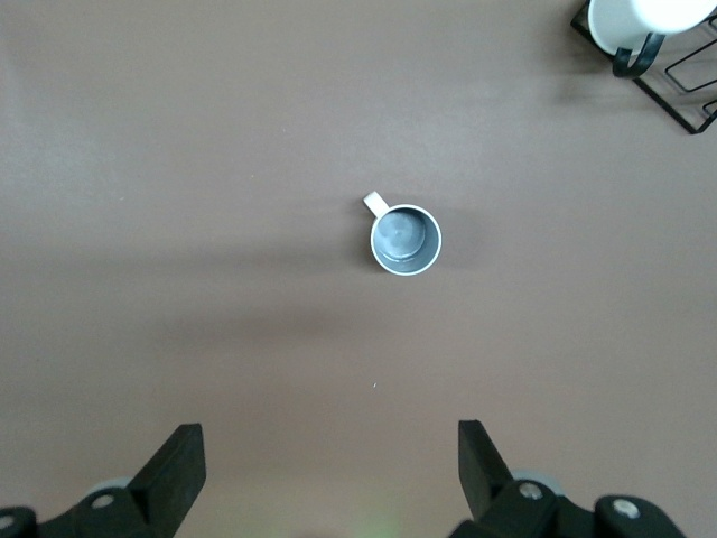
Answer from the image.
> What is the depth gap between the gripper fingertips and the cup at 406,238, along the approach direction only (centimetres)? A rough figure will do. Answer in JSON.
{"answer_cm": 44}
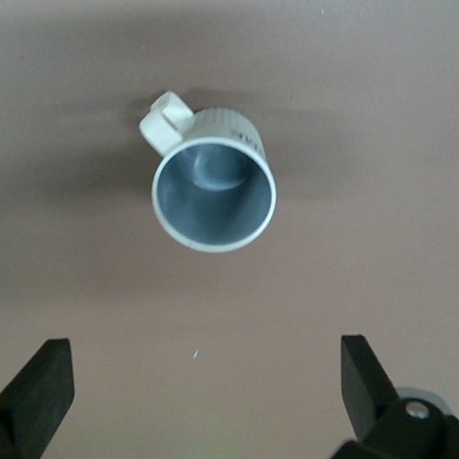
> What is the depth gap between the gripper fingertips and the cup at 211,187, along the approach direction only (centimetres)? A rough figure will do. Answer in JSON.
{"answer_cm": 25}
